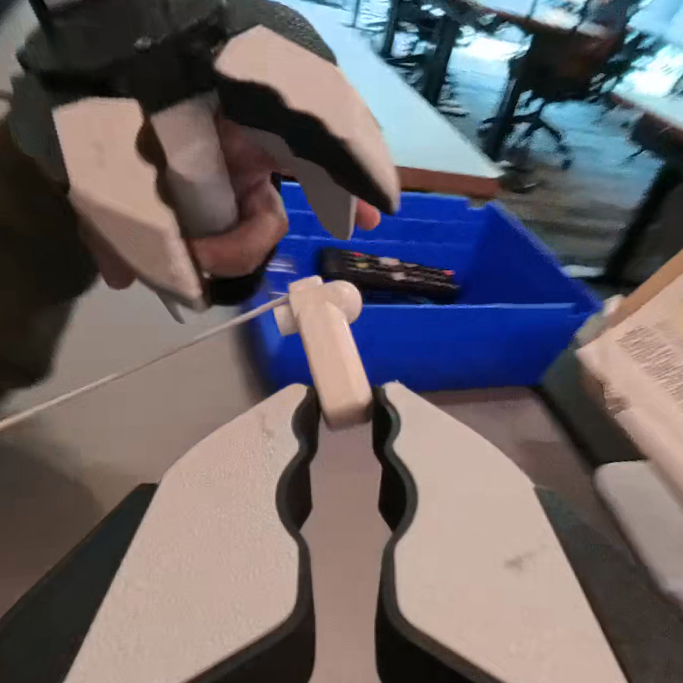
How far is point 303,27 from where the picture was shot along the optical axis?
0.671 ft

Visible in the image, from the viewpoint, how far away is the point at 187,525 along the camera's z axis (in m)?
0.083

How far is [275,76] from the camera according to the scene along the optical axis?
186 millimetres

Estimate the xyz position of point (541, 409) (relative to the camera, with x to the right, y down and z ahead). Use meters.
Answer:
(0.193, 0.073, 0.524)

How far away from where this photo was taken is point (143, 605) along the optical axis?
0.069 meters

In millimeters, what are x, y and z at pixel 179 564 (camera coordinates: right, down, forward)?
(-23, 33, 75)

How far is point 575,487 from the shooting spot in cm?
44.6

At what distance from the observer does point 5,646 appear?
6.3cm

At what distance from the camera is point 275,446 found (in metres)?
0.102

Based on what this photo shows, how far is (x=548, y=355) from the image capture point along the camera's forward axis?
20.58 inches

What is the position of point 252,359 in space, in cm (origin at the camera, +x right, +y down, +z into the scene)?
(-8.1, 2.5, 50.4)

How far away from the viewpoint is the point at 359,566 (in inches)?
13.66
